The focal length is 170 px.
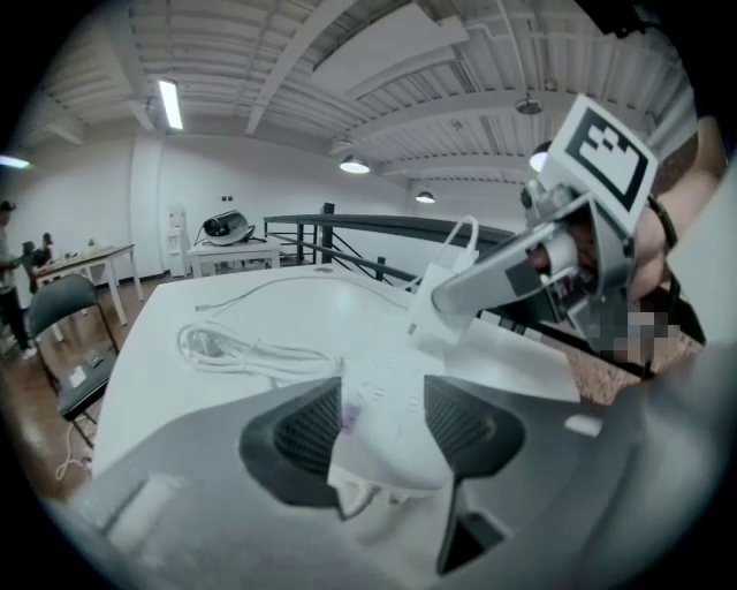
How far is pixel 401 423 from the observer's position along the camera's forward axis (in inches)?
4.44

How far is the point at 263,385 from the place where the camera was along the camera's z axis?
142mm

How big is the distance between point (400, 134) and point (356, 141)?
828mm

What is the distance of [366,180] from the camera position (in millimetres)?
3997

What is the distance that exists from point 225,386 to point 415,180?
20.141 ft

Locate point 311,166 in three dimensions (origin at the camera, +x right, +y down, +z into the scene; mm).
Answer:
(-1308, -2637, 3050)

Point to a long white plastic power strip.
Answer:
[396,455]

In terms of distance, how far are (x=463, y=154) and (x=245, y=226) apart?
4.08 m

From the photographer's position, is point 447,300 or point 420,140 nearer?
point 447,300

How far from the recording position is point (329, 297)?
38.1 centimetres

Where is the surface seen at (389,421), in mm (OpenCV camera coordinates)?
(12, 98, 113)

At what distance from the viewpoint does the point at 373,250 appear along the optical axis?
4.90 meters

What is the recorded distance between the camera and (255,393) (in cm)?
13.2

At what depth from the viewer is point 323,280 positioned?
19.15 inches

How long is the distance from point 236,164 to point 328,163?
1.88 m

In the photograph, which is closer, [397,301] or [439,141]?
[397,301]

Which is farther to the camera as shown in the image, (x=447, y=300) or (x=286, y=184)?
(x=286, y=184)

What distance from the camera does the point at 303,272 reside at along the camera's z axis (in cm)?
53.7
